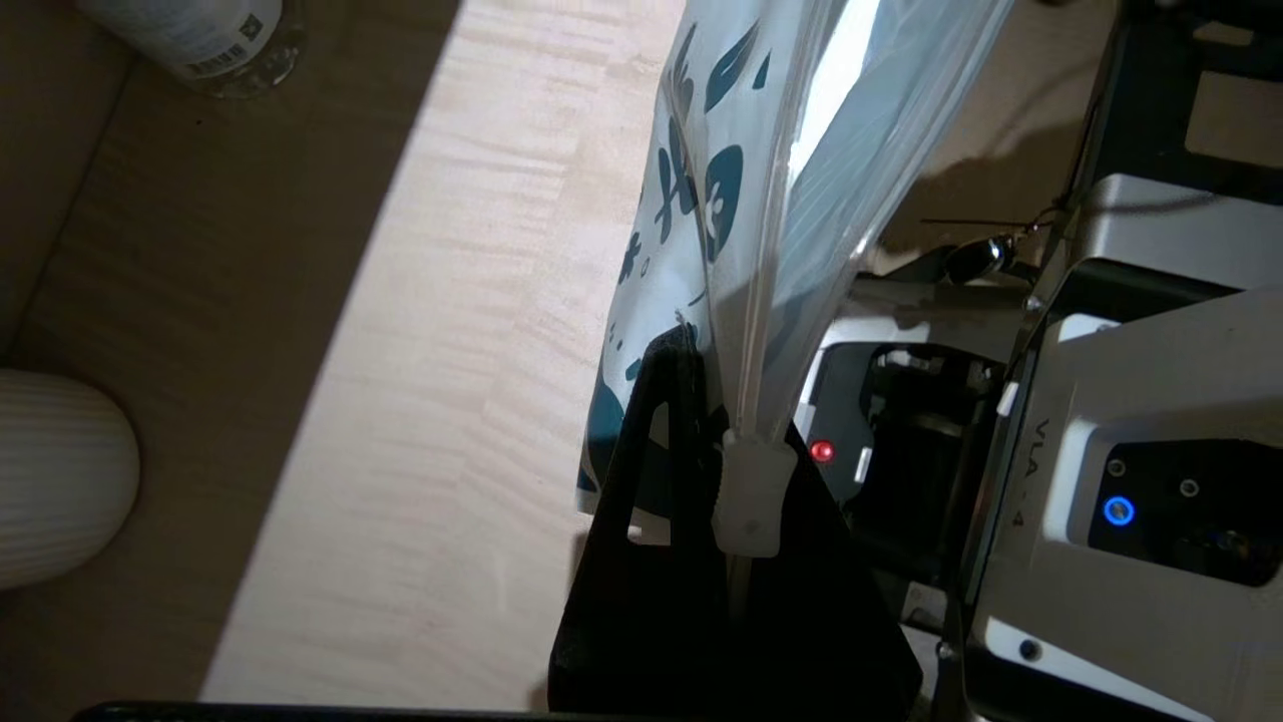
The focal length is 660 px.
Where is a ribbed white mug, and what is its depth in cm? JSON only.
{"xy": [68, 449], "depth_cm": 25.7}
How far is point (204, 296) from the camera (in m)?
0.302
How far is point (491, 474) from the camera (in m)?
0.282
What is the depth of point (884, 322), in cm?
78.0
